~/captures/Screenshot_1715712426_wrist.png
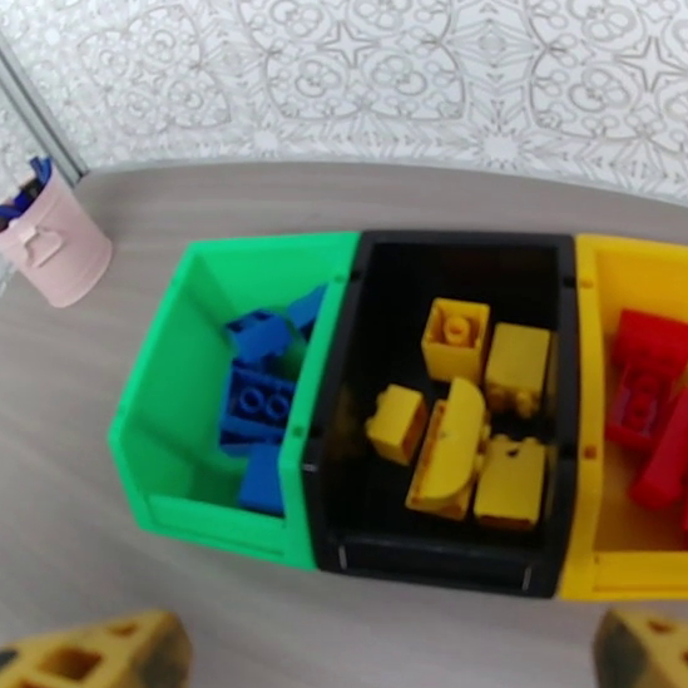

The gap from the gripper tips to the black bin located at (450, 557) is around 14.6 cm.
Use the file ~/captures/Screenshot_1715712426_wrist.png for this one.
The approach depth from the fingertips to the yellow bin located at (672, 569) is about 8.7 cm.
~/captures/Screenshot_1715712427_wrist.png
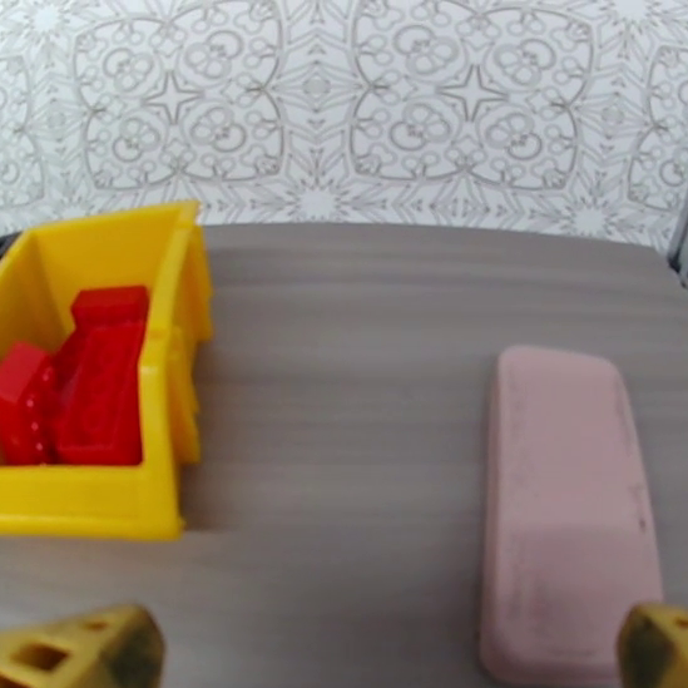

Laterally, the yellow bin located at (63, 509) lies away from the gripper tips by 13.3 cm to the left.
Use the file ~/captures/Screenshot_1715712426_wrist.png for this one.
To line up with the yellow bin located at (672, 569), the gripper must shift right.
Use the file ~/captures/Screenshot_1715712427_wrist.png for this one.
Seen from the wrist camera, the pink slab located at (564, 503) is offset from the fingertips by 6.3 cm to the right.
